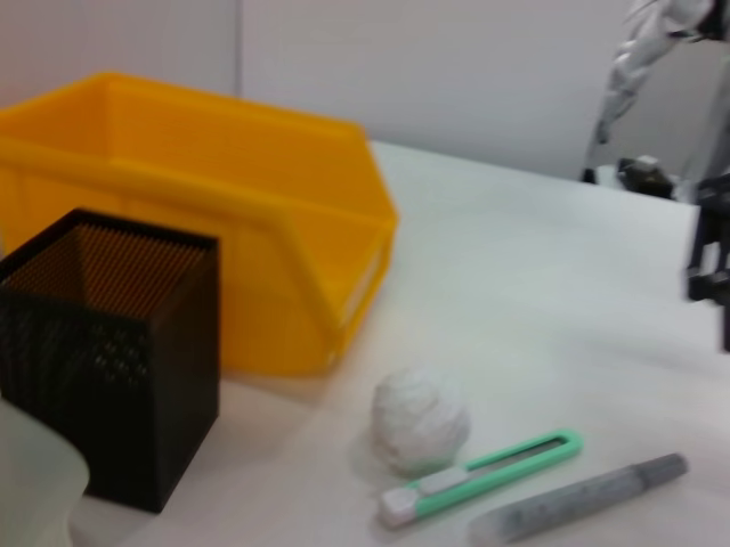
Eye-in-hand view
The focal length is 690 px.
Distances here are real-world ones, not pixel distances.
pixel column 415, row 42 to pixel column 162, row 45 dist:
27 cm
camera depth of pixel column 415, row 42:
74 cm
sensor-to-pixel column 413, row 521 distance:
33 cm
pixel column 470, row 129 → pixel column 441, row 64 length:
8 cm
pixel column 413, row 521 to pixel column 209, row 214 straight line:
18 cm
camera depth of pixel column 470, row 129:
78 cm
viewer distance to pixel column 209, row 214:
35 cm
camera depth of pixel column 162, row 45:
63 cm
